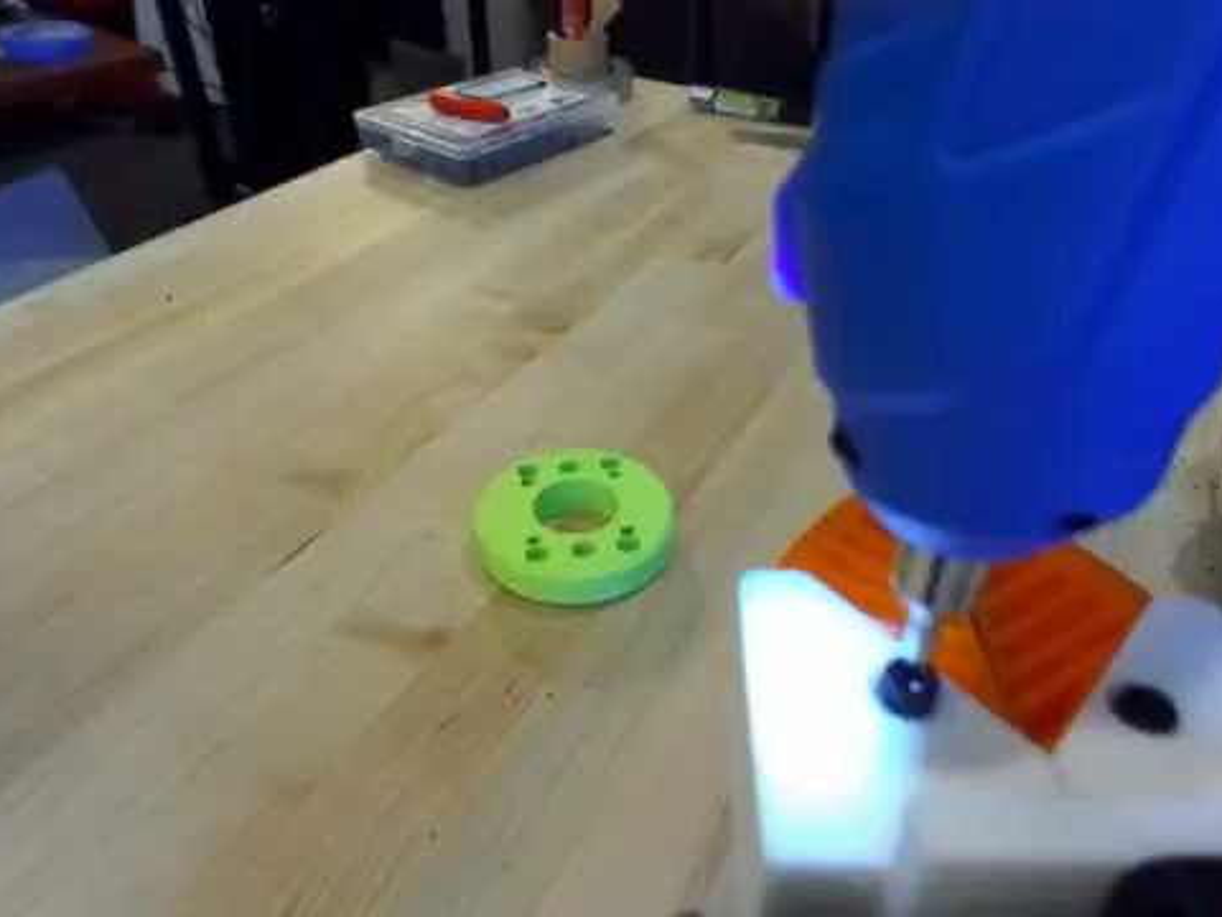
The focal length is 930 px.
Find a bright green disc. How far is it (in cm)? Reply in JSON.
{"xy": [571, 518], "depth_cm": 43.4}
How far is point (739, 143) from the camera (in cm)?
87.2
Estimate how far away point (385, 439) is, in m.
0.482
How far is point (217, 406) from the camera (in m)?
0.498
